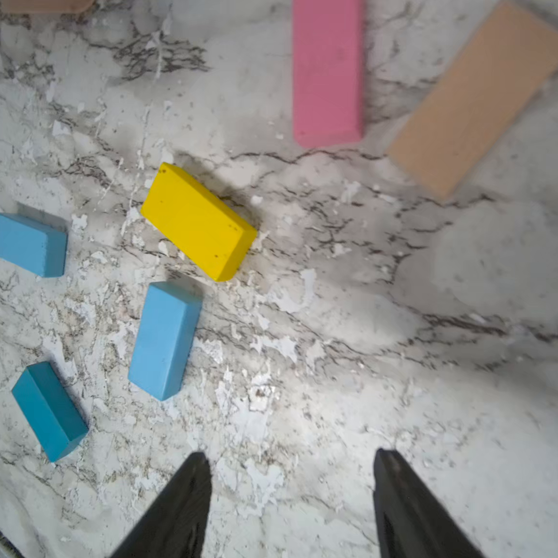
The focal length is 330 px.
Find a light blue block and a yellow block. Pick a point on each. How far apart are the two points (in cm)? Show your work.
Light blue block: pixel (170, 306), depth: about 17.8 cm
Yellow block: pixel (183, 209), depth: about 16.9 cm
Offset in the image plane: about 4.8 cm
Depth offset = 17.8 - 16.9 = 0.9 cm
Straight-line distance = sqrt(offset in the image plane^2 + depth offset^2) = sqrt(4.8^2 + 0.9^2) = 4.9 cm
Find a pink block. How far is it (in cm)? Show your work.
Position in the image: (326, 19)
Edges: (293, 72), (362, 72)
Size in the image = 362 - 293 = 69 px
Physical size: about 3.0 cm
Distance from the camera = focal length * physical size / size in the image = 330 * 3.0 / 69 = 14.3 cm
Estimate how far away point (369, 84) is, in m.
0.146
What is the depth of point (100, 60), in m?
0.202
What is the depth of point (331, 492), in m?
0.168
